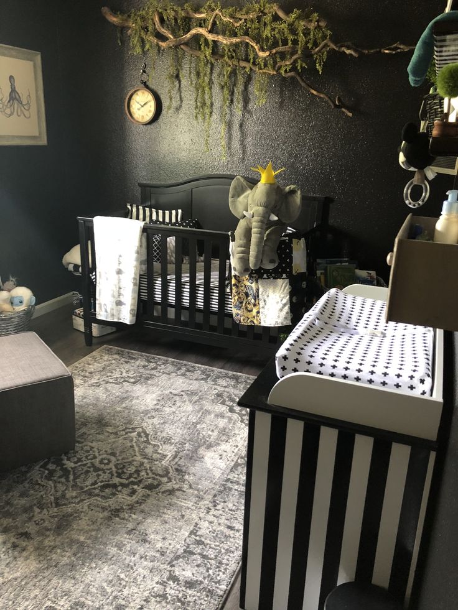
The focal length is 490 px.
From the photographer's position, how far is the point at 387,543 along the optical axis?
3.81ft

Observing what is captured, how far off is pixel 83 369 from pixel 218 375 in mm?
818

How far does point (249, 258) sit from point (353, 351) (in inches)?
59.1

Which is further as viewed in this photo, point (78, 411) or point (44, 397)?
point (78, 411)

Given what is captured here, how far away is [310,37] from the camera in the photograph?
3.06 meters

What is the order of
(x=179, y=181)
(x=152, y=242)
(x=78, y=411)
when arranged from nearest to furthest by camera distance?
(x=78, y=411) < (x=152, y=242) < (x=179, y=181)

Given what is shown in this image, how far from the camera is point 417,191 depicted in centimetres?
320

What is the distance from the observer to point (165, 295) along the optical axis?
10.3ft

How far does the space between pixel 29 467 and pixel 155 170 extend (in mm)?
2513

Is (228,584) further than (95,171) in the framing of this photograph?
No

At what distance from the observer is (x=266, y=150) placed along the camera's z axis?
3.45 metres

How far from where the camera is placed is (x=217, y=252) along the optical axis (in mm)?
3750

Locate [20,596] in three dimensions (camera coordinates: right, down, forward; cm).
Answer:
(-63, 88, 148)

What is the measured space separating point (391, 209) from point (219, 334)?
1400 mm

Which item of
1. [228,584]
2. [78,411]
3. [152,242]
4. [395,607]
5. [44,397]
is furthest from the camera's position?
[152,242]

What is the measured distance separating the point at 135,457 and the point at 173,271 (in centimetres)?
148

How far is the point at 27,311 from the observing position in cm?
325

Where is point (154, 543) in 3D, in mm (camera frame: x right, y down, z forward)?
(-258, 823, 1689)

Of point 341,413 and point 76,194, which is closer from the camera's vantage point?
point 341,413

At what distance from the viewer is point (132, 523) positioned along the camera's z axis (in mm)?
1771

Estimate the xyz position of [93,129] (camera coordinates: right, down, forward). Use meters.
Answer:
(-1.09, -1.41, 3.93)

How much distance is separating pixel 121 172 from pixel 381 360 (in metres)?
3.26

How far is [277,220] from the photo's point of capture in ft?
8.77
